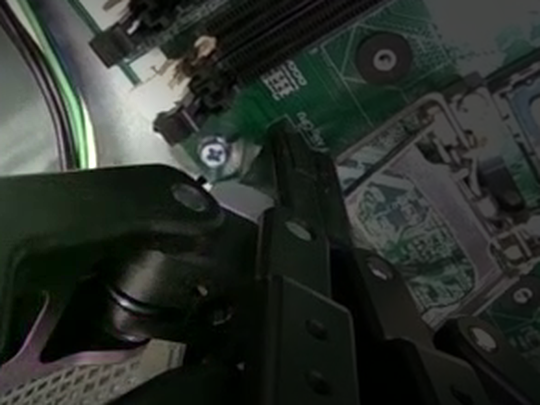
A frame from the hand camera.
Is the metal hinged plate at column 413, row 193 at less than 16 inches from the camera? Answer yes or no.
Yes
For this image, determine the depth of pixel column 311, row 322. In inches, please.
4 inches
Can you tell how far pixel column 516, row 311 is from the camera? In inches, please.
8 inches
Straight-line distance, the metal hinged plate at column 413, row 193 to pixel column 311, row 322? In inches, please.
4 inches
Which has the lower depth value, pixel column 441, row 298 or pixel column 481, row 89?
Pixel column 481, row 89
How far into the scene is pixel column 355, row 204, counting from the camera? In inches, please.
7 inches
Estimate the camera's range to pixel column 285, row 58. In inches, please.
6 inches
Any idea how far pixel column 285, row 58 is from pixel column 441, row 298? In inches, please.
3 inches
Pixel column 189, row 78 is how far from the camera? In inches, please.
6 inches
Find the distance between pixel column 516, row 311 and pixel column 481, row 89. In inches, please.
3 inches
